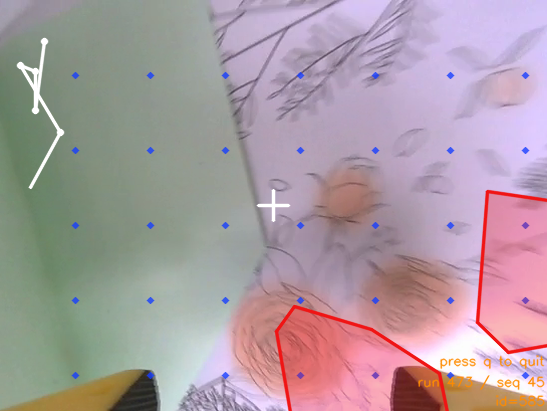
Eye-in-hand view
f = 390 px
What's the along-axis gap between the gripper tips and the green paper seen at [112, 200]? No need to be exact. Estimated 7 centimetres.
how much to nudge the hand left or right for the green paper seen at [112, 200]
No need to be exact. About 6 centimetres left, I think.
